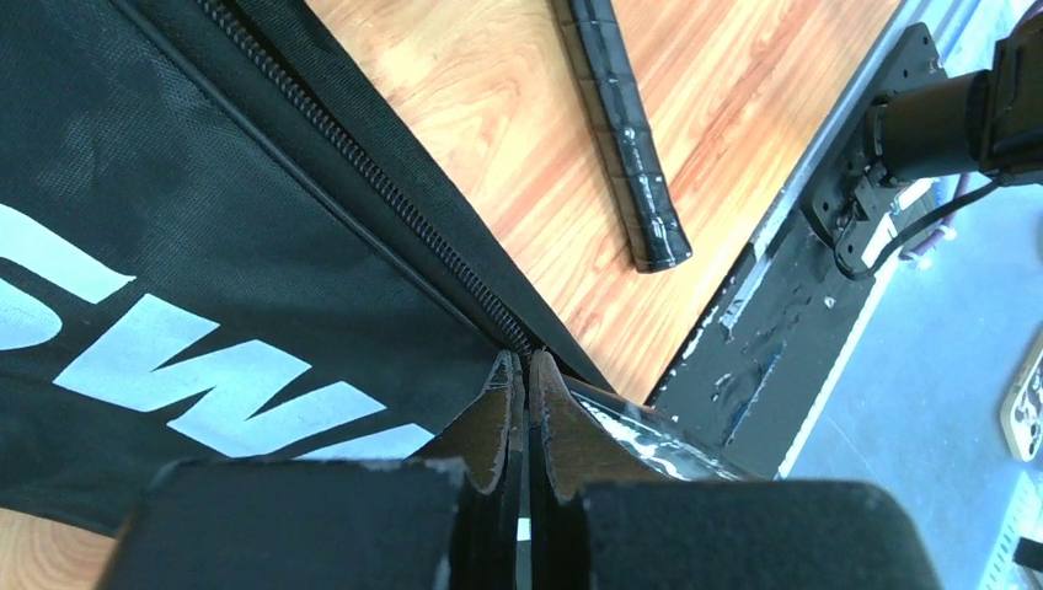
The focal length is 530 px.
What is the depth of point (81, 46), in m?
0.15
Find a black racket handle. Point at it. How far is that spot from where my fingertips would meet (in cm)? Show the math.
Where the fingertips would meet: at (526, 362), depth: about 14.9 cm
Black racket handle: at (592, 36), depth: about 24.1 cm
Forward = object depth - fingertip depth = 24.1 - 14.9 = 9.2 cm
Right of the fingertips: about 2.9 cm
Down from the fingertips: about -13.8 cm
Straight-line distance = sqrt(forward^2 + right^2 + down^2) = sqrt(9.2^2 + 2.9^2 + (-13.8)^2) = 16.8 cm
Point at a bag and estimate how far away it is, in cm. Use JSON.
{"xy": [269, 300], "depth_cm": 18.5}
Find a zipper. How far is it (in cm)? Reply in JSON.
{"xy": [349, 146], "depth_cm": 17.3}
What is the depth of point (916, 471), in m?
0.44
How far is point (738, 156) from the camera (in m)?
0.32
